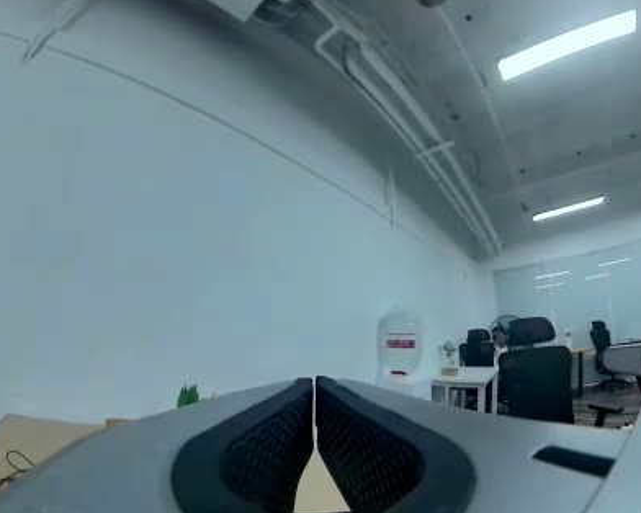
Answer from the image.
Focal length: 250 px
Estimate the camera's range to point [468, 314]. I need it in feet. Roughly is fine. 12 ft
Report the point-to-point distance between point [468, 314] and point [285, 59]. I need it in feet. Roughly is fine. 13 ft
Point [452, 396] is how far from the camera? I need it in feet. Roughly is fine. 8 ft
Between point [303, 159] and point [347, 134], which is nearer the lens? point [303, 159]
How far away does point [421, 285] sit from the point where this was shot? I need it in feet. Roughly is fine. 8 ft
Check whether the distance from the camera to point [285, 59] is below 10 ft. yes
